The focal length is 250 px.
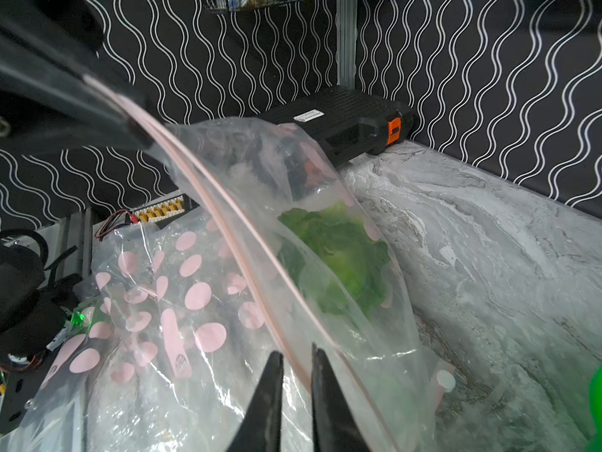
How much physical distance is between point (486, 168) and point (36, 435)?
0.79m

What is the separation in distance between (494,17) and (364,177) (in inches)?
12.90

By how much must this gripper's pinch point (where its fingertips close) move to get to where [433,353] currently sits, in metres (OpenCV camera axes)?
(0.145, 0.081, 0.184)

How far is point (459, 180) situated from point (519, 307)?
25.5cm

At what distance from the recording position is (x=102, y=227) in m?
0.51

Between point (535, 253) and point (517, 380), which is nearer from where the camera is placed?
point (517, 380)

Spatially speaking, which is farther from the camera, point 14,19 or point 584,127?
point 584,127

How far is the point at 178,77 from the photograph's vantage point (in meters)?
0.52

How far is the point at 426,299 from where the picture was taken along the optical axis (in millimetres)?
333

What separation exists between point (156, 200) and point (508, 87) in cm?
76.9

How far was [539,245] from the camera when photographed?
374 mm

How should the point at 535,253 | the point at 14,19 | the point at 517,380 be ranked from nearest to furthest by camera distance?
the point at 14,19
the point at 517,380
the point at 535,253

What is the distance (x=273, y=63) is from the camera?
0.62m

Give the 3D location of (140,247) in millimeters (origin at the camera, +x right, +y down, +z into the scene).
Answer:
(-204, 25, 320)

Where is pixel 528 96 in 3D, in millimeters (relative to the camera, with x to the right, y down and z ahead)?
(397, -211, 440)

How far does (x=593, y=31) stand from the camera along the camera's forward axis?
0.36 m

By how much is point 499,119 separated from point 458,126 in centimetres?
7.4

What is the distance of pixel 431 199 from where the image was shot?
46.4cm

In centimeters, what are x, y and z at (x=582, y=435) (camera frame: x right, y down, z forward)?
(25.1, 17.3, 23.1)

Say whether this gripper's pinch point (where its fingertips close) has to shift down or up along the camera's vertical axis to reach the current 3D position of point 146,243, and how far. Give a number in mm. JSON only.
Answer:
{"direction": "up", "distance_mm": 28}

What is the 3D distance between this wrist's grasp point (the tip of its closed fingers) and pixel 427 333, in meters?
0.27

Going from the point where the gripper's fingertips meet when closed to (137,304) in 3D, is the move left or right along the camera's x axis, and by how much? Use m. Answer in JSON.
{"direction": "left", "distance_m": 0.202}

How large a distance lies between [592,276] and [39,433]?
0.68 metres

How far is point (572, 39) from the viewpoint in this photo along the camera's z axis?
0.38 m

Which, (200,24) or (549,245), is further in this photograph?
(200,24)

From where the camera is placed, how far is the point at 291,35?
611 millimetres

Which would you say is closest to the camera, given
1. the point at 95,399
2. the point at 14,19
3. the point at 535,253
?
the point at 14,19
